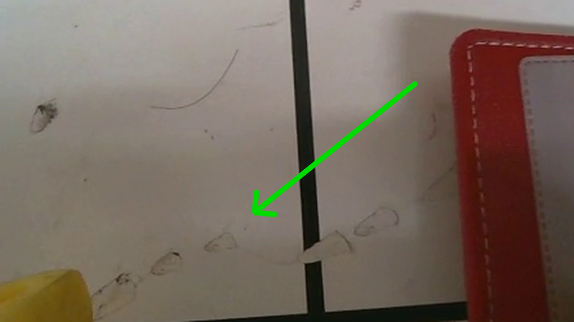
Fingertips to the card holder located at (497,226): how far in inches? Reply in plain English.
Measured from the fingertips, the card holder located at (497,226) is 1.4 inches away.
